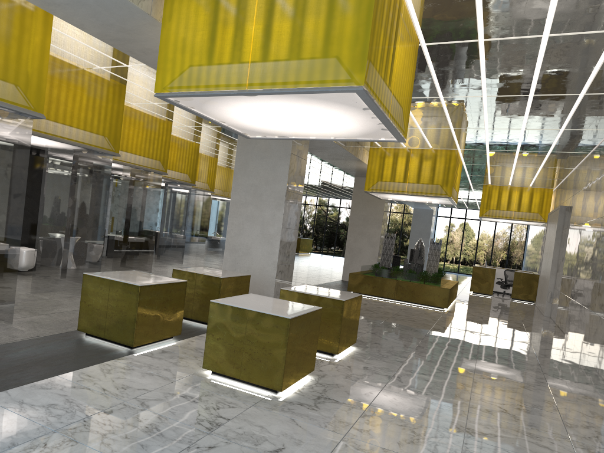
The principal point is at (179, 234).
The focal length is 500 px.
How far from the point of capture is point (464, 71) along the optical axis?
32.9 ft

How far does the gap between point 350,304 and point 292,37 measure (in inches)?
222

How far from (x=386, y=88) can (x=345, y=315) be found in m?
4.53

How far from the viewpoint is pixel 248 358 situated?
7318 mm

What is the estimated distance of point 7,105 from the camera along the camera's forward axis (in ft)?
28.2

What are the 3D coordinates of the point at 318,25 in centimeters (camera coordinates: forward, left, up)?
(629, -174, 261)

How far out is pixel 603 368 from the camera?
422 inches

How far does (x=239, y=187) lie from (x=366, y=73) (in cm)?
816

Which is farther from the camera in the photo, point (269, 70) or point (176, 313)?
point (176, 313)

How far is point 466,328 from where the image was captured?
15.2 m

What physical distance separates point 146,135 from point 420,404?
13158mm

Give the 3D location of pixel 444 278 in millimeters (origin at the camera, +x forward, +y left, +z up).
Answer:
(20255, -10647, -1792)

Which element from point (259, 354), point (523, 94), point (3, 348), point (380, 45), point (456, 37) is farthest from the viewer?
point (523, 94)

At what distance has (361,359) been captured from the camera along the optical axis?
9.83 metres

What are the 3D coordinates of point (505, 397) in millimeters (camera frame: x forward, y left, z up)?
(8411, -5429, -2725)

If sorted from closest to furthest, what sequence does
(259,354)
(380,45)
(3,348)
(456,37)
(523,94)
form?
(380,45), (259,354), (3,348), (456,37), (523,94)

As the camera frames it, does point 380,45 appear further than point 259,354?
No

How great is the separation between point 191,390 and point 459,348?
8.29 meters

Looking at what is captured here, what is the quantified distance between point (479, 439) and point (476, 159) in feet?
54.0

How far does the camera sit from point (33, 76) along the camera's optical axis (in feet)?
29.6

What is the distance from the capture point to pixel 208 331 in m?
7.67

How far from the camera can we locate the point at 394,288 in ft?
64.2

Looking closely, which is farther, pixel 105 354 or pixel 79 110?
pixel 79 110
